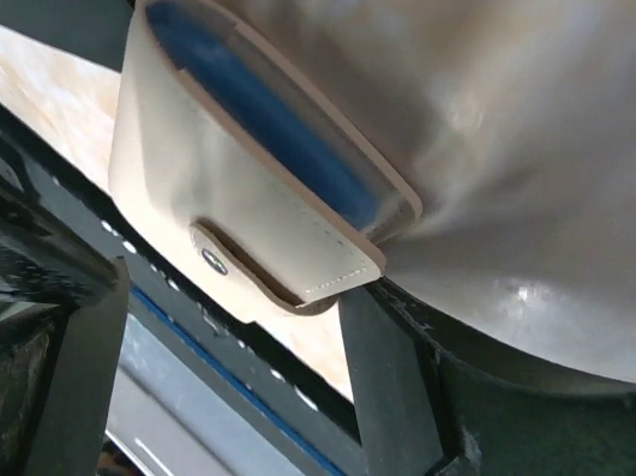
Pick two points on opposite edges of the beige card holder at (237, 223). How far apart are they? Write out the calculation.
True size: about 7.3 cm
Opposite edges: (124, 62), (358, 286)
Size in the image = sqrt((358 - 124)^2 + (286 - 62)^2) = 324 px
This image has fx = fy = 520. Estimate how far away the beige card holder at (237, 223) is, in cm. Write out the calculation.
Distance from the camera = focal length * true size / size in the image = 520 * 7.3 / 324 = 11.7 cm
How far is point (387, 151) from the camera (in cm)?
11.0
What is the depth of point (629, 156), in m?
0.076
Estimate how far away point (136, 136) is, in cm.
13.5
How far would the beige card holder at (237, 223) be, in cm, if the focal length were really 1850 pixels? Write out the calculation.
Distance from the camera = focal length * true size / size in the image = 1850 * 7.3 / 324 = 41.7 cm
